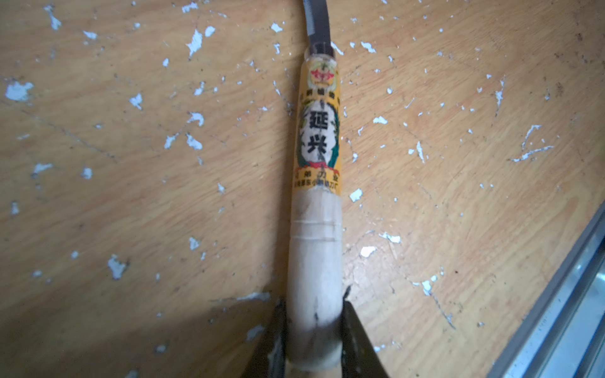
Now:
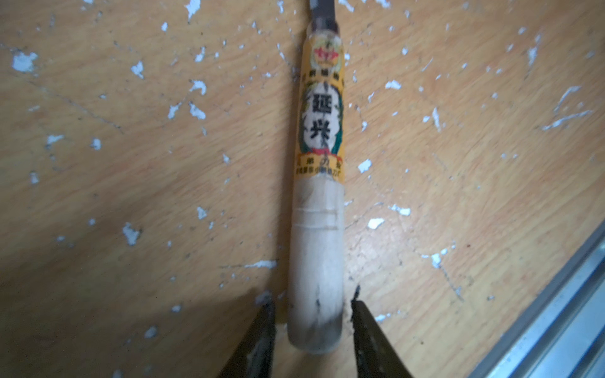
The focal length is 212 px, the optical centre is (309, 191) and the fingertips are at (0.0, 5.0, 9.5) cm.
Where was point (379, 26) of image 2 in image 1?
[366, 68]
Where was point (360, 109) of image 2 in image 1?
[350, 142]
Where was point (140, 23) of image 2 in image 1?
[142, 59]
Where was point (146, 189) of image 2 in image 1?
[136, 219]
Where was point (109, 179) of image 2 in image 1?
[97, 209]
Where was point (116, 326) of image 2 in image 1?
[91, 371]
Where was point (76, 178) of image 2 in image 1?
[62, 208]
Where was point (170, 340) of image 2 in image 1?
out of view
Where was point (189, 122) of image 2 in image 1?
[186, 152]
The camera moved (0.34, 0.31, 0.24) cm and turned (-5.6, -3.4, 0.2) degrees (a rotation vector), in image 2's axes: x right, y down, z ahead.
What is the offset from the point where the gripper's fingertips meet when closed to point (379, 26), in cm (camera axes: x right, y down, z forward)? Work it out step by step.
In image 1: (366, 68)
Lens distortion: small, but non-square pixels can throw off triangulation
Depth ≈ 12.4 cm
Right of the camera ≈ 4.1 cm
Down from the camera ≈ -9.1 cm
From the fingertips = (right, down, depth) − fingertips = (4.1, -9.1, 12.4) − (0.0, 5.0, 9.5) = (4.1, -14.1, 2.9) cm
Between the fingers? no
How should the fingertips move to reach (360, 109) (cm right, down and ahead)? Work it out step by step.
In image 1: (350, 142)
Lens distortion: small, but non-square pixels can throw off triangulation
Depth ≈ 11.7 cm
Right of the camera ≈ 2.8 cm
Down from the camera ≈ -4.2 cm
From the fingertips = (right, down, depth) − fingertips = (2.8, -4.2, 11.7) − (0.0, 5.0, 9.5) = (2.8, -9.2, 2.2) cm
Between the fingers? no
